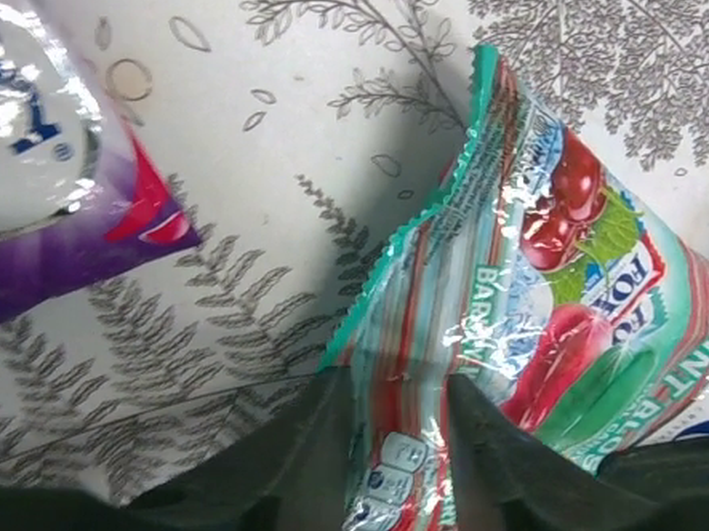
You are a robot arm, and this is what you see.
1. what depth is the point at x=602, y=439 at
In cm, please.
18.4 cm.
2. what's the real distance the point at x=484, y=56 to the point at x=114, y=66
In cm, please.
7.6 cm.
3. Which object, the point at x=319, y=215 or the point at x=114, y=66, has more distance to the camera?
The point at x=319, y=215.
